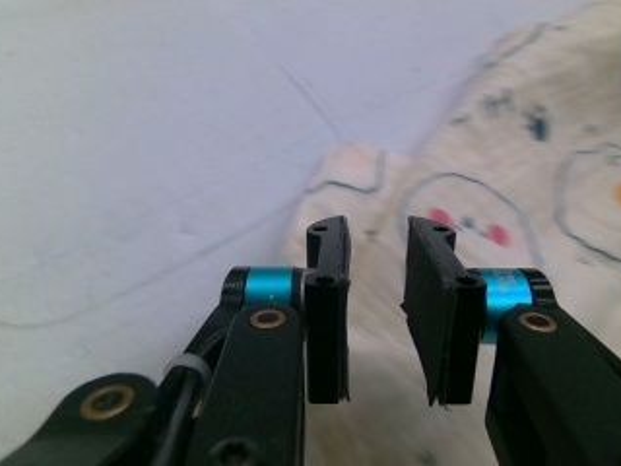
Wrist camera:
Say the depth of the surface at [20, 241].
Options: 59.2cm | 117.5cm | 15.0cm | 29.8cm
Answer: 15.0cm
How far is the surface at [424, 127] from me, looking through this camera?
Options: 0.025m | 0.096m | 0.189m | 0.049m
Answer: 0.189m
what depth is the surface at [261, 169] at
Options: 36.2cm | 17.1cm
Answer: 17.1cm
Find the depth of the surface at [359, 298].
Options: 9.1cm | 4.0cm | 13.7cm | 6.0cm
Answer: 13.7cm
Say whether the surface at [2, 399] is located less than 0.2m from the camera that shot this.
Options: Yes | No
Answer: Yes
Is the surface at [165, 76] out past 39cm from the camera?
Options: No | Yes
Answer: No
